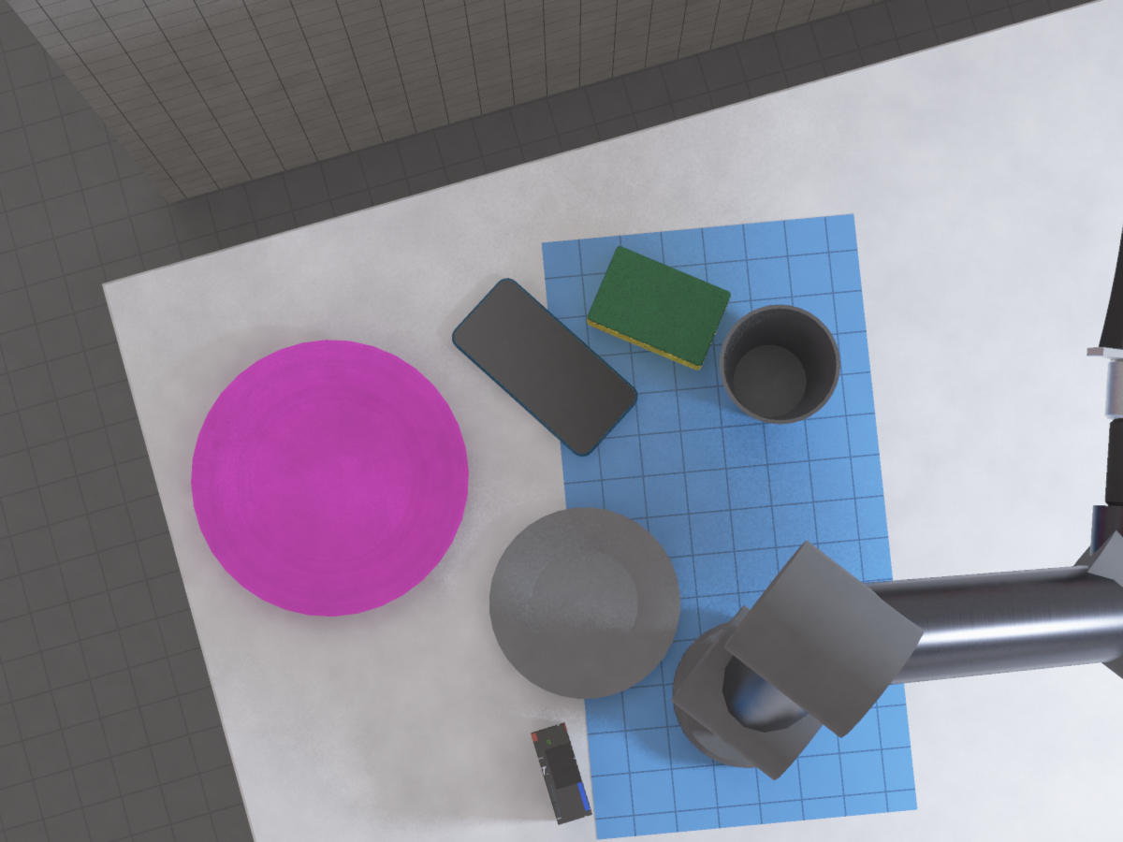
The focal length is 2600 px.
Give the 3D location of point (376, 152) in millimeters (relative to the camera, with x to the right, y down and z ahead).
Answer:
(-206, -300, 2905)

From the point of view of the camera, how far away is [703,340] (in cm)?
202.8

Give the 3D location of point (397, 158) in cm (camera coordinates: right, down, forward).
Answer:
(-18.3, -29.3, 290.4)

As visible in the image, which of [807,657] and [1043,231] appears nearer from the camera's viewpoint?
[807,657]

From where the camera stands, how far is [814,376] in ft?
6.643

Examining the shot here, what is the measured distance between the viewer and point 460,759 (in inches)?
79.82

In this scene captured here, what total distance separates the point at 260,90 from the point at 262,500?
2.079 feet

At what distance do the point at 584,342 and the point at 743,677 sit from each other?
391 millimetres

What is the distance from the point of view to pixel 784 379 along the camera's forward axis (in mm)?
2054

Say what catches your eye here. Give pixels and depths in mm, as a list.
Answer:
- cup (780, 364): 2056 mm
- box (561, 773): 1945 mm

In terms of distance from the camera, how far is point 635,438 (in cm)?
205.4

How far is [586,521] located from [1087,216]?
468 mm

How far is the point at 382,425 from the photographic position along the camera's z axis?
80.80 inches

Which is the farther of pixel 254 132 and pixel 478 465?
pixel 254 132

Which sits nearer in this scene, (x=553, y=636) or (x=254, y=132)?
(x=553, y=636)

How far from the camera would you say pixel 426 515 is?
203.7cm

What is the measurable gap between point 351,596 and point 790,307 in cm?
40.7

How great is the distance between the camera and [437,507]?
203.4 cm
